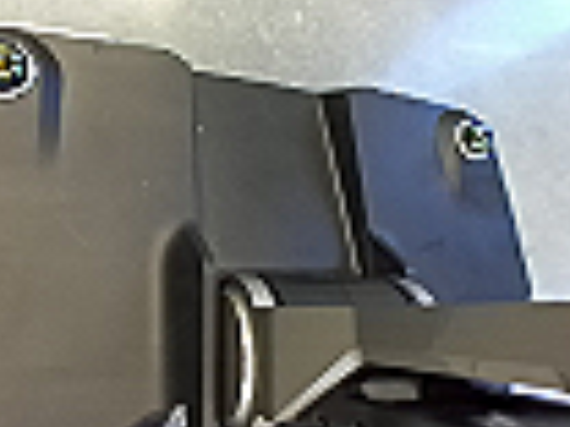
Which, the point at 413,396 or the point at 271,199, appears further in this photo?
the point at 271,199

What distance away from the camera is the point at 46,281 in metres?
0.392

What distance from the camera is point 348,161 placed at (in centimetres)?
58.5

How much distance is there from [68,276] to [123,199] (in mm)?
80

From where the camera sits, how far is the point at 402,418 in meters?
0.283

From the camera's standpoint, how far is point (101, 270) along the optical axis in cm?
40.8

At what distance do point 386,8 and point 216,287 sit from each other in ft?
2.724

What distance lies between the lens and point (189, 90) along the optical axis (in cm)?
49.2

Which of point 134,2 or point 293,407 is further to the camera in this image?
point 134,2

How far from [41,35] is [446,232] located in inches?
18.87

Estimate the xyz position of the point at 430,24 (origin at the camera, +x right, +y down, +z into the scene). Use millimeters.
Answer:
(307, -403, 1077)

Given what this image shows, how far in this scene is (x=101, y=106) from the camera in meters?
0.449

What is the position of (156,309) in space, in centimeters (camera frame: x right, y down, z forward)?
(-10.8, 8.0, 41.2)

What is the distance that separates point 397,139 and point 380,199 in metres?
0.090

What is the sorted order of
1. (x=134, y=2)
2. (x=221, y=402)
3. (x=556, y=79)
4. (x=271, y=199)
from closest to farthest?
(x=221, y=402) → (x=271, y=199) → (x=134, y=2) → (x=556, y=79)

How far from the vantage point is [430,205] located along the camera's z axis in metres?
0.601

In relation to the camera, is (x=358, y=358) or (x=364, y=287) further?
(x=364, y=287)

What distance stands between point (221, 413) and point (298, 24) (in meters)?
0.752

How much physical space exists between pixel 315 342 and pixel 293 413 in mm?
53

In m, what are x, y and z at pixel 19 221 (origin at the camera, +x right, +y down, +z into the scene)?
(-0.219, 0.007, 0.396)

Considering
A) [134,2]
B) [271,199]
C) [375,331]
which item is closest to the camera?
[375,331]

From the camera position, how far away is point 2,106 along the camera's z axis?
0.409 meters

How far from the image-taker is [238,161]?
1.773 feet
